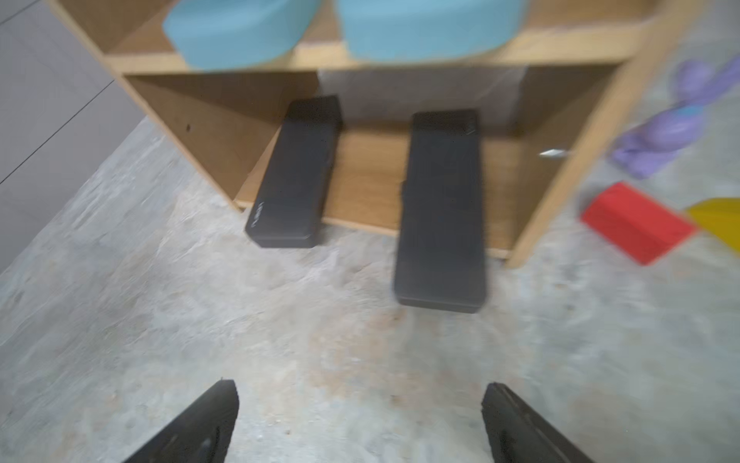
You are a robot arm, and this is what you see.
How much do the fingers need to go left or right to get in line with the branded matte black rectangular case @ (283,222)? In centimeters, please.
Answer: Left: 8.1 cm.
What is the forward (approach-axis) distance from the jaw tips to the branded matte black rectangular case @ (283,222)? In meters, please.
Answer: 0.169 m.
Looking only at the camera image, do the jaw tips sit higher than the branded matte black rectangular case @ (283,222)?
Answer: No.
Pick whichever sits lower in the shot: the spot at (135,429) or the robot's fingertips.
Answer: The spot at (135,429).
